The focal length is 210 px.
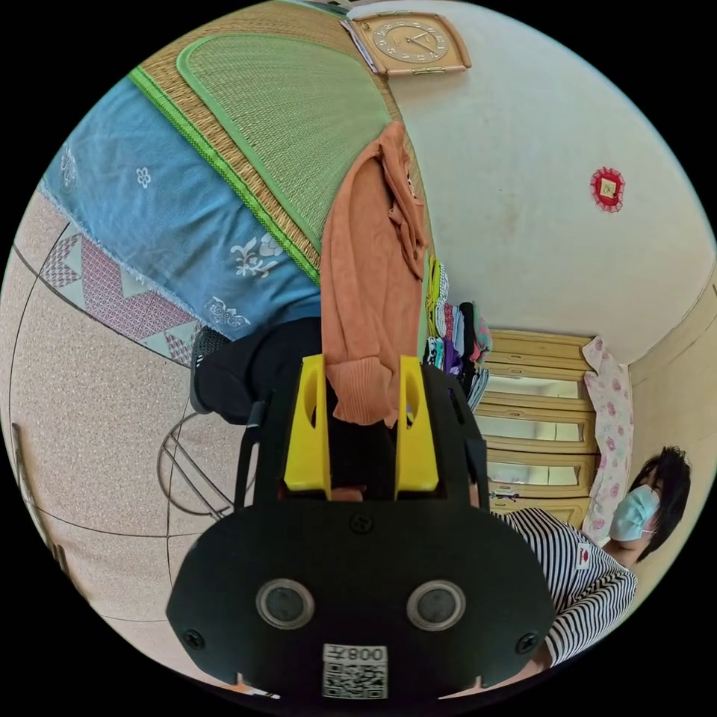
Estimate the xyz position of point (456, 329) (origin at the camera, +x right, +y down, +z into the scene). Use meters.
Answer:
(0.701, -0.255, 1.425)

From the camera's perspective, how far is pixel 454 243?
112.7cm

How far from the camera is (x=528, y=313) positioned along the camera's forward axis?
1.496 meters

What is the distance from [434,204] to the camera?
0.910 metres

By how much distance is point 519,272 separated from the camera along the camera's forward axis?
1.156m

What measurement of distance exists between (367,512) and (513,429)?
80.63 inches

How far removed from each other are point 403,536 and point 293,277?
264 mm

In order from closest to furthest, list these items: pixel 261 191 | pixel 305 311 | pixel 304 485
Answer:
pixel 304 485 → pixel 261 191 → pixel 305 311

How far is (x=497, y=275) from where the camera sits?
1.261 m

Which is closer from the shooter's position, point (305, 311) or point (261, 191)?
point (261, 191)

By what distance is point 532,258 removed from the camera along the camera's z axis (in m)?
0.999

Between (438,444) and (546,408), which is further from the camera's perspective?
(546,408)

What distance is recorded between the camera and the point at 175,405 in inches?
21.31

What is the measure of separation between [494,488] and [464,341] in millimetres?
1234

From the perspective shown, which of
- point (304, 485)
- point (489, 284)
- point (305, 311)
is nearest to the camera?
point (304, 485)

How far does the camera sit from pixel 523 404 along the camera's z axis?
1513 millimetres

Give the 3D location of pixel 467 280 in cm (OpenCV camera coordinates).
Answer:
(81.4, -63.8, 139.5)

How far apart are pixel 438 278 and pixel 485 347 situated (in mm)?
663

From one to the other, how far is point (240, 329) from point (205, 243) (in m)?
0.212

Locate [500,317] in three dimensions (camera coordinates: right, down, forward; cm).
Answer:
(130.9, -44.0, 168.8)

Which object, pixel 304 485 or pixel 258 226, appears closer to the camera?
pixel 304 485

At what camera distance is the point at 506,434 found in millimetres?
1516

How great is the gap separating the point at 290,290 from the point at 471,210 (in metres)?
1.202
